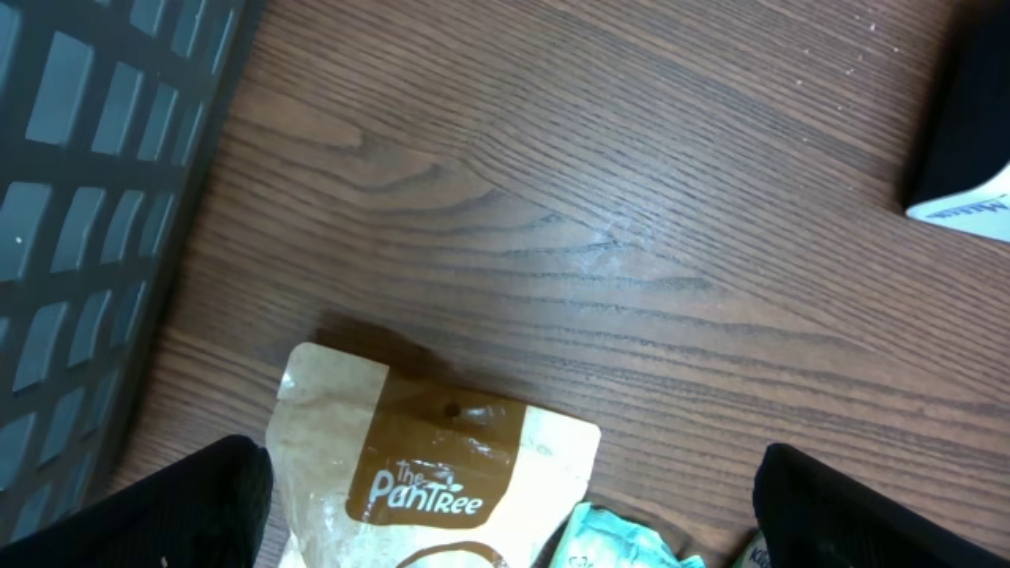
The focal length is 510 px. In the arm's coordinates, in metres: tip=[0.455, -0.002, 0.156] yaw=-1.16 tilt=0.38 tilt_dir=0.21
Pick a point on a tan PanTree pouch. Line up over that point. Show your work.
Tan PanTree pouch: pixel (433, 472)
Going straight down, the gripper lands at: (479, 327)
Error right in the image: about -0.021 m
Error up in the image: about -0.061 m
Image right, in the arm's axes = (cos(yaw), sin(yaw)) = (cos(-1.16), sin(-1.16)) = (0.399, -0.917)
Image up, in the arm's axes = (-sin(yaw), cos(yaw)) = (0.917, 0.399)
Move = error right * image right + error up * image up = -0.021 * (0.399, -0.917) + (-0.061) * (0.917, 0.399) = (-0.064, -0.005) m
Goal = tip + move = (0.455, -0.002) + (-0.064, -0.005) = (0.391, -0.007) m
Length of the move = sqrt((-0.064)^2 + (-0.005)^2) = 0.064 m
Lined up to begin with (within 0.02 m)? 0.064 >= 0.02, so no
